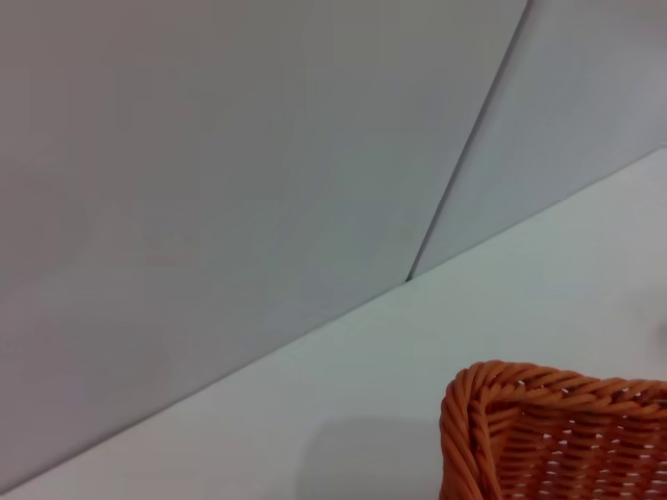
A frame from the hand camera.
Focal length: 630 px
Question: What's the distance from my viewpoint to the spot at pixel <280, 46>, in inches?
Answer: The depth is 7.8 in.

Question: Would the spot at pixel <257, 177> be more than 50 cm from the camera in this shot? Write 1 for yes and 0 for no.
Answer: 0

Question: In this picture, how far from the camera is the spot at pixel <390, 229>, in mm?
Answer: 324 mm from the camera.

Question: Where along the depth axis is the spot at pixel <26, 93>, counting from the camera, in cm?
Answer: That's 15.3 cm.

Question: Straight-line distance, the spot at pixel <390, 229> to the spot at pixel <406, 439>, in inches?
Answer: Straight line: 4.1 in.

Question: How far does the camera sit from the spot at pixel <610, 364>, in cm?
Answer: About 37.1 cm.

